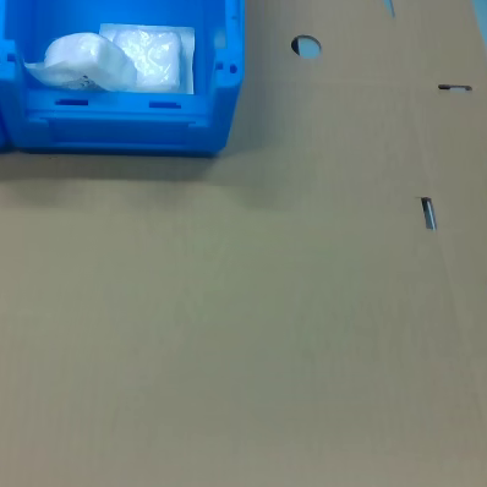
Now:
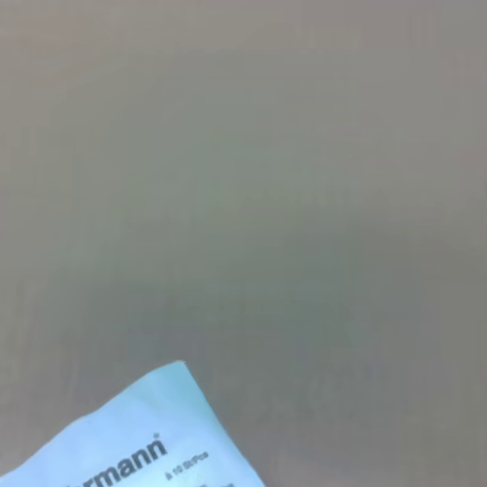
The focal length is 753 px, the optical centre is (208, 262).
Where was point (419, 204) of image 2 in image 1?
[254, 461]
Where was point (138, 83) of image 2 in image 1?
[67, 378]
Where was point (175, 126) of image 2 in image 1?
[94, 412]
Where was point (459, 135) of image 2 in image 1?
[279, 404]
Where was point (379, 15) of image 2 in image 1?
[227, 308]
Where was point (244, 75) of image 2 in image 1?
[138, 365]
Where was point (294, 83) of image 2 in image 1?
[172, 370]
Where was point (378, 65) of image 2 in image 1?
[227, 350]
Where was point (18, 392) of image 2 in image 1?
out of view
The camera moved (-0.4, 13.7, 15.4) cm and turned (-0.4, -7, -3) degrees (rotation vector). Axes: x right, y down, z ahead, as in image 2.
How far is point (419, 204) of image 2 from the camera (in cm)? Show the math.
In image 1: (254, 461)
Lens distortion: small
With the camera's turn undone = (254, 461) rotated by (0.4, 7, 3) degrees = (337, 463)
Disparity in y = 463 − 204 = 259 px
Pixels from centre = 463 − 262 = 201 px
Depth = (focal length × move down − pixels from centre × move ahead) ÷ disparity = (753 × 13.7 − 201 × 15.4) ÷ 259 = (10316.1 − 3095.4) ÷ 259 = 7220.7 ÷ 259 = 27.9 cm
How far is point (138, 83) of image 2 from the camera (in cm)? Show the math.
In image 1: (67, 378)
Lens distortion: small
With the camera's turn undone = (67, 378) rotated by (0.4, 7, 3) degrees = (155, 366)
Disparity in y = 366 − 83 = 283 px
Pixels from centre = 366 − 262 = 104 px
Depth = (focal length × move down − pixels from centre × move ahead) ÷ disparity = (753 × 13.7 − 104 × 15.4) ÷ 283 = (10316.1 − 1601.6) ÷ 283 = 8714.5 ÷ 283 = 30.8 cm
